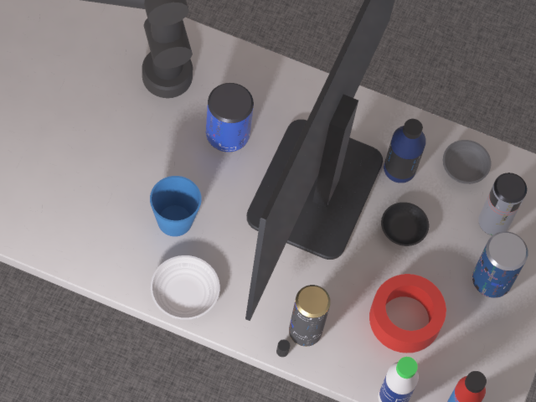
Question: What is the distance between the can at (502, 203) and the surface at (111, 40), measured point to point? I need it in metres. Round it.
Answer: 0.7 meters

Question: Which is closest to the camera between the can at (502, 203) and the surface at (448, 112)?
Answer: the can at (502, 203)

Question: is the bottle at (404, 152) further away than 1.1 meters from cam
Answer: yes

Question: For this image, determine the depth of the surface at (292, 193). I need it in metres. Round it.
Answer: 2.2 meters

